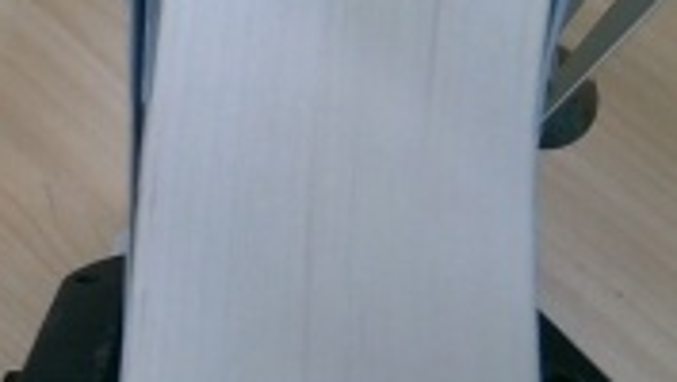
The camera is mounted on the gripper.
Is the spot at pixel (55, 105) in front of the spot at pixel (254, 40), as seen from the camera? True or false? -> False.
14 cm — is the spot at pixel (483, 158) closer than that to the camera? True or false? -> True.
Quick one: depth of the spot at pixel (480, 1)? -> 8.3 cm.
How far away does the spot at pixel (304, 330) sit from the point where this was shot? -> 7.1 cm.
